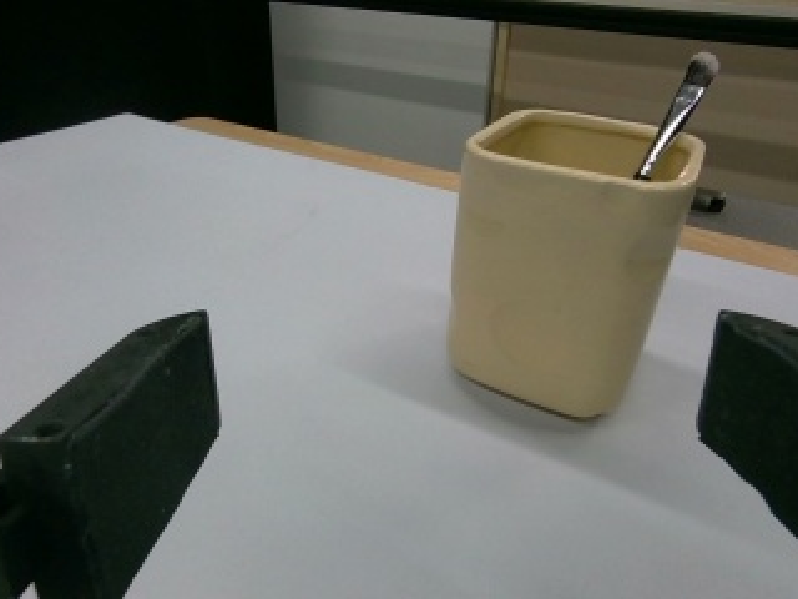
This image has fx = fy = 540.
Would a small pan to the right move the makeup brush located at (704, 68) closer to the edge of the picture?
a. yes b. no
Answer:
b
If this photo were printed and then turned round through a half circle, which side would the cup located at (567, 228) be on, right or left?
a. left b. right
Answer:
a
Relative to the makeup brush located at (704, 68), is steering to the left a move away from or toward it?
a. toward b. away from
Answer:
b
